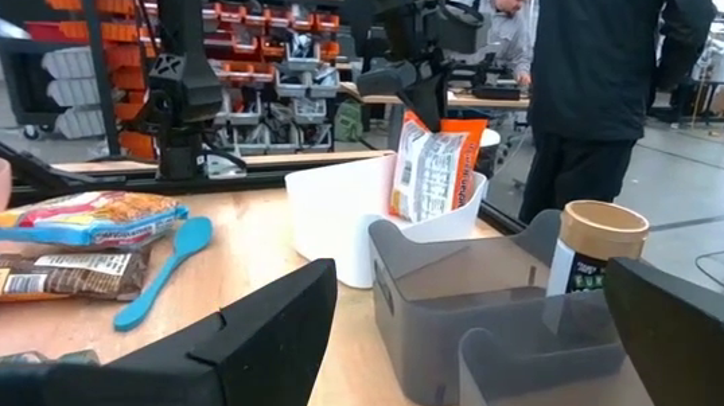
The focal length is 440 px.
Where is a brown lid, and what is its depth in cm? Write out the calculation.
Location: (603, 230)
Endpoints: (561, 222), (644, 239)
Size in the image = √((644 - 561)² + (239 - 222)²) = 85 px
Physical size ≈ 5.5 cm
Distance from the camera = focal length · physical size / size in the image = 440 · 5.5 / 85 = 28.5 cm
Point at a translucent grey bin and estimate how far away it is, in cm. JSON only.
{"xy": [456, 287], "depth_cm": 41.3}
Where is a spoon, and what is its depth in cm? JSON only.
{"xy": [193, 235], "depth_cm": 45.9}
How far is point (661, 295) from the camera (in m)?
0.08
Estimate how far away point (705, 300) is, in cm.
7.9
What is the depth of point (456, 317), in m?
0.25
